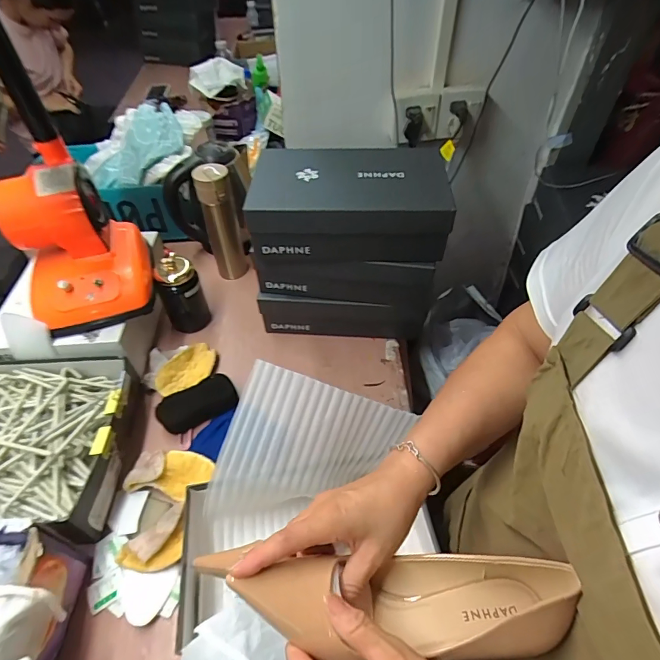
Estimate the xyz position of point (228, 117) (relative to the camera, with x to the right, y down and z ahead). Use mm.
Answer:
(-278, -584, 1155)

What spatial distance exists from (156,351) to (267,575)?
1.808 feet

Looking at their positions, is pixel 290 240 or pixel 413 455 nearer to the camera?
pixel 413 455

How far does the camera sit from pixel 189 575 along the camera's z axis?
0.488 metres

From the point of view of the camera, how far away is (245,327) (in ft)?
2.705

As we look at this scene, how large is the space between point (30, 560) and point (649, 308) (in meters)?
0.590

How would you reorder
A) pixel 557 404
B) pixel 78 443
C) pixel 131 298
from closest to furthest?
pixel 557 404
pixel 78 443
pixel 131 298

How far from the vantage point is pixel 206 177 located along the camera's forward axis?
0.751 metres

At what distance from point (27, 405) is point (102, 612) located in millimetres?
322

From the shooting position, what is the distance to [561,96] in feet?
2.815

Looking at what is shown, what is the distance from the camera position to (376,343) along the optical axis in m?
0.813

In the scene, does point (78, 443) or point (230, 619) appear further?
point (78, 443)

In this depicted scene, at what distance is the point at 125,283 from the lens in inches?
27.62

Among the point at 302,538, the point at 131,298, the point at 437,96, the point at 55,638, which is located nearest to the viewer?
the point at 302,538

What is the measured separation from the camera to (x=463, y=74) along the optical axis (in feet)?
2.559

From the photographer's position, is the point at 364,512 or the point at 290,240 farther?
the point at 290,240

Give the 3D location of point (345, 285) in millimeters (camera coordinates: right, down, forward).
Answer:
(25, -75, 701)

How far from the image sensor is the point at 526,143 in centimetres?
89.8

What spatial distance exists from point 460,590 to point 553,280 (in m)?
0.260

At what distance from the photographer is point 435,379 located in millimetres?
916

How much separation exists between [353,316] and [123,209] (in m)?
0.576

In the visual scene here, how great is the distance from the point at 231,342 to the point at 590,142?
2.745 ft

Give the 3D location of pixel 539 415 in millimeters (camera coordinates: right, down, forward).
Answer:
(150, 61, 302)
